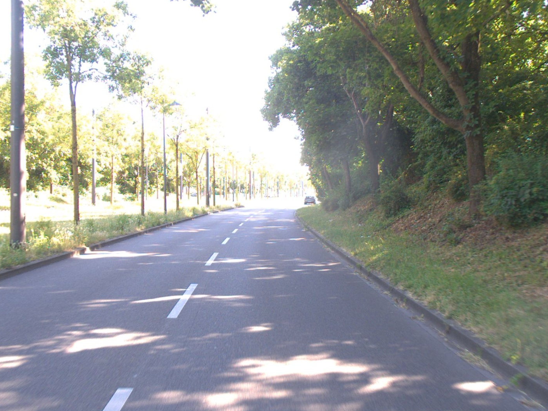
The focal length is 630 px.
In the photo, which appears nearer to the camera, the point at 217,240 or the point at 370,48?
the point at 370,48

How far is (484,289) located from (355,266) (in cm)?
584

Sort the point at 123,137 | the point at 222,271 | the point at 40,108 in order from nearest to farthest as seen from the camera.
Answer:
1. the point at 222,271
2. the point at 40,108
3. the point at 123,137

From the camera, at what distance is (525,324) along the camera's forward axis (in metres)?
6.33

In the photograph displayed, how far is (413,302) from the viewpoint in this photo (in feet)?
29.3

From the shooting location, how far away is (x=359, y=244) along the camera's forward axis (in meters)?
16.0

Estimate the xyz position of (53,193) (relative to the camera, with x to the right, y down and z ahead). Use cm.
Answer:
(-2666, -144, 7567)

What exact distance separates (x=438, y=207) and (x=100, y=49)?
1161 cm

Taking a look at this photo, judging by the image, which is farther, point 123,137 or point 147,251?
point 123,137

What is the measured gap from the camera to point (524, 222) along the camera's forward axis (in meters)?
10.4

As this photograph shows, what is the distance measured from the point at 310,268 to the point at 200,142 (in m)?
36.2

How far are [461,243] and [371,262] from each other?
1838mm

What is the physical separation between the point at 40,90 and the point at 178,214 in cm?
1169

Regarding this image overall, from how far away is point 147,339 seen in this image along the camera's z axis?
6.71m

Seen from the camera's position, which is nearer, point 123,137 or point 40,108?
point 40,108

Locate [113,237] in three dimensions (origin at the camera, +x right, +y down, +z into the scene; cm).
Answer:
(-508, 97, 1987)

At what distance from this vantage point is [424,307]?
8.48 metres

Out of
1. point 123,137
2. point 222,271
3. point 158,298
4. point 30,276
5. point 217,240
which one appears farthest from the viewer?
point 123,137

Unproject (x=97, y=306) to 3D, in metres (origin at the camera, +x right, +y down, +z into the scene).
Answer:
(-2.41, 1.32, 8.58)

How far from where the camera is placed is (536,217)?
11.1 metres

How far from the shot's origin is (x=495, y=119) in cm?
1895

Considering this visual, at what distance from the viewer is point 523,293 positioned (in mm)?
7966

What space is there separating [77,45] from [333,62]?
9282mm
